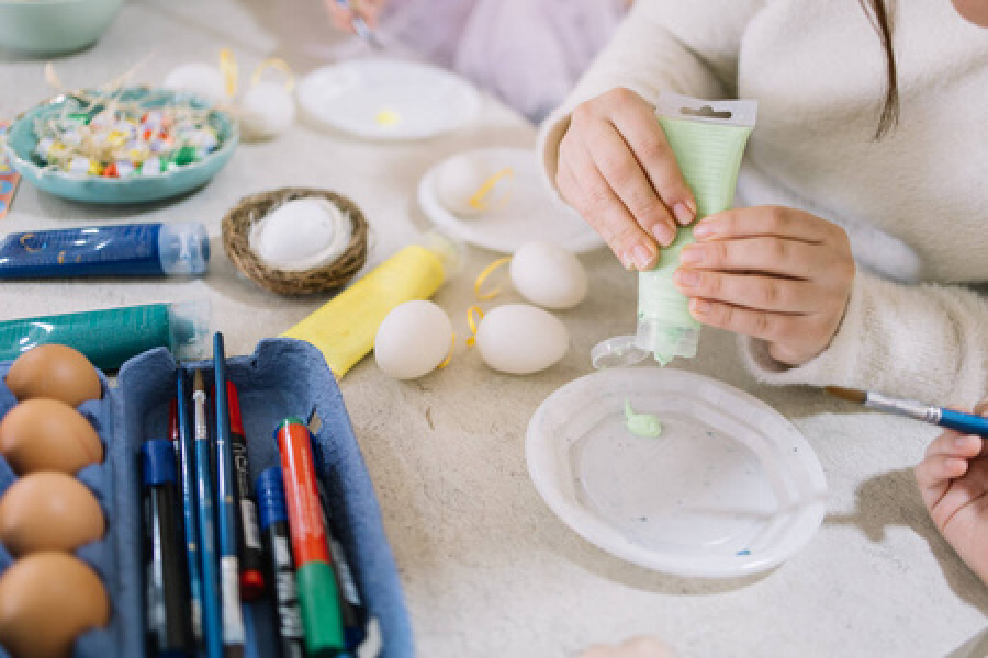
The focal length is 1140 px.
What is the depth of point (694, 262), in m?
0.614
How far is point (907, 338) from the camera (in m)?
0.672
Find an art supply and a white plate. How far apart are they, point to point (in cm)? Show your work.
Art supply: pixel (712, 191), depth ≈ 61.8 cm
White plate: pixel (677, 474), depth ≈ 62.6 cm
Gap in the image plane ≈ 15.5 cm
Depth gap = 62.6 - 61.8 = 0.8 cm
Total distance = √(gap in the image plane² + depth gap²) = √(15.5² + 0.8²) = 15.5 cm
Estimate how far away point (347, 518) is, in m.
0.560
